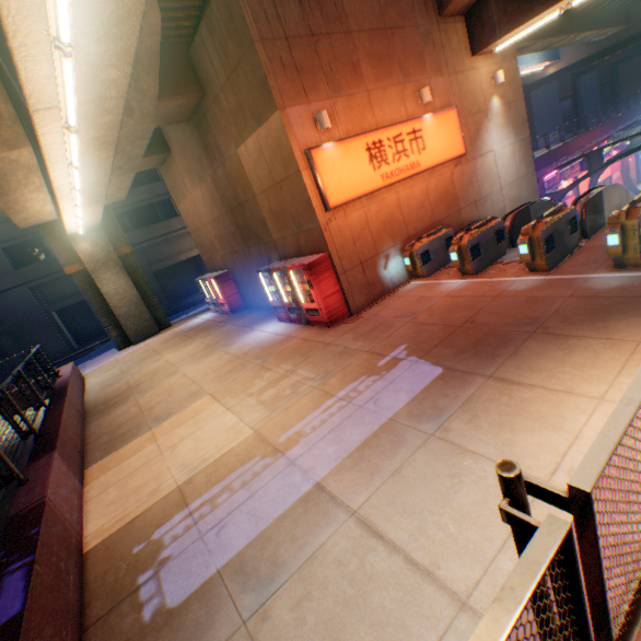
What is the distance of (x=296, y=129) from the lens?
30.4 feet

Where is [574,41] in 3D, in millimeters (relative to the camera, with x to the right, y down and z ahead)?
(19690, -21590, 26821)

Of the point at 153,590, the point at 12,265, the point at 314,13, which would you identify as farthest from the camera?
the point at 12,265

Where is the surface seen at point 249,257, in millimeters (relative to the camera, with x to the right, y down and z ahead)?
(-2907, -2609, 14683)

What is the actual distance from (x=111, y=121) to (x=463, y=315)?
8.29m

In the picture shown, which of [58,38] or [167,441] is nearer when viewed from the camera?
[58,38]

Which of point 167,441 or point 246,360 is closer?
point 167,441

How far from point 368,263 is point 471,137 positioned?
717 centimetres

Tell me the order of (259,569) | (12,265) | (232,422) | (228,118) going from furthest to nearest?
(12,265), (228,118), (232,422), (259,569)

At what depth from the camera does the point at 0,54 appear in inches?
201

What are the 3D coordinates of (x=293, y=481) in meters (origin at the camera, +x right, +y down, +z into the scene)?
(-0.37, 2.30, 4.96)

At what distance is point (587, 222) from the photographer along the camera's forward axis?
9.24 m

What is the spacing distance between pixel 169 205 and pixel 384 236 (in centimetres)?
2604

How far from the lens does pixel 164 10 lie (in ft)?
31.5

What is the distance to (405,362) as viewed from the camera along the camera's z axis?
6.88 m

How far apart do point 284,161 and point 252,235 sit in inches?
169

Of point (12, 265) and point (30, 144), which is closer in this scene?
point (30, 144)

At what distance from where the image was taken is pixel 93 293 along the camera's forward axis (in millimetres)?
18633

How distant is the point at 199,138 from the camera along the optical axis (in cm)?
1314

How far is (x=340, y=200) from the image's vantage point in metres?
9.92

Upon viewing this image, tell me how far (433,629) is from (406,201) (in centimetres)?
1110

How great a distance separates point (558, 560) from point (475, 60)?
1669cm

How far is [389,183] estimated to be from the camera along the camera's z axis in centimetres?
1089
